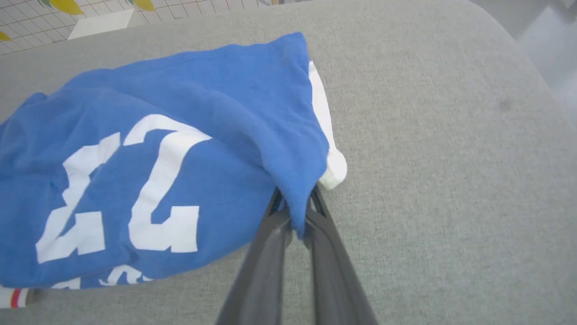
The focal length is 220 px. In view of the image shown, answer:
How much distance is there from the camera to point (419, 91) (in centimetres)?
21.5

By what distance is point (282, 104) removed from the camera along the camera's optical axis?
0.621ft

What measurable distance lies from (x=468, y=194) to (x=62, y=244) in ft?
1.024

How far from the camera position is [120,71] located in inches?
9.13

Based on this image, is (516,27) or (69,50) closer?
(69,50)

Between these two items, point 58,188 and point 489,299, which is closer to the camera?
point 489,299

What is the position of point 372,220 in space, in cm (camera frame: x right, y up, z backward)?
(6.3, -4.5, -16.8)

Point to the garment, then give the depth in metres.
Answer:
(203, 112), 0.184 metres

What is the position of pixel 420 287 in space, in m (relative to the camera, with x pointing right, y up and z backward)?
(0.091, -0.087, -0.149)

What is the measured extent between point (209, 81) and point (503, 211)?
0.914 ft

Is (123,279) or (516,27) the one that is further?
(516,27)

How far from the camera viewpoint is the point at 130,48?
26.9cm

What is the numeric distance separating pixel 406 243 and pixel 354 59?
183mm

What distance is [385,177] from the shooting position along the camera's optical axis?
0.592 feet

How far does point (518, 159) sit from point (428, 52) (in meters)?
0.138

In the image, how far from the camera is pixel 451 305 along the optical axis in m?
0.144

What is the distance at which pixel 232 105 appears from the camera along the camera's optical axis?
17.6 cm

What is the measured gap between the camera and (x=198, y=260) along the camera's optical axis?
14.7 centimetres
